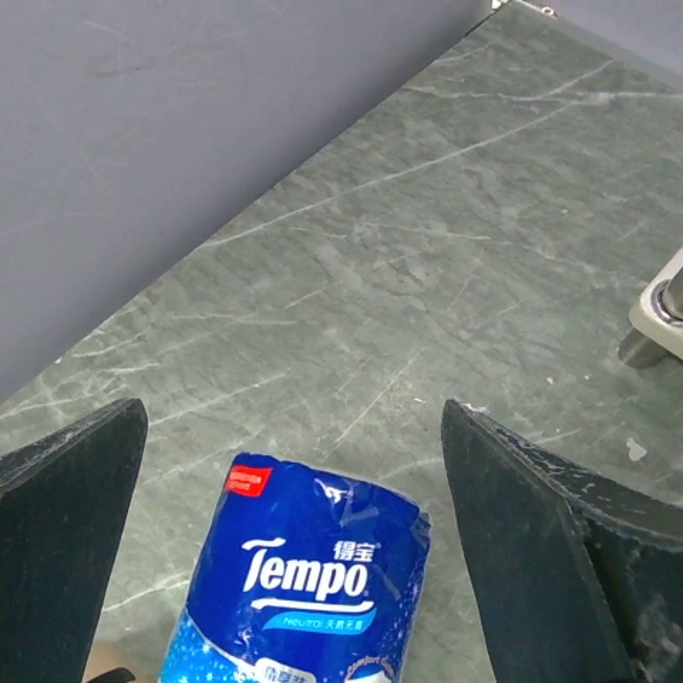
### Is the gap between the fingertips and the blue roll smaller than 190 mm?
yes

